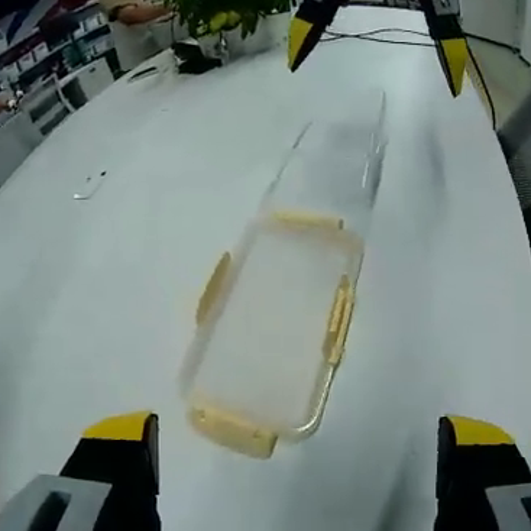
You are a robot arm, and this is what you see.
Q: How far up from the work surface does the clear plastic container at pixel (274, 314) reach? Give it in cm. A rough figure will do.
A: Around 3 cm
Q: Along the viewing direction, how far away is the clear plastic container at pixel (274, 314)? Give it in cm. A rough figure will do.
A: Around 24 cm
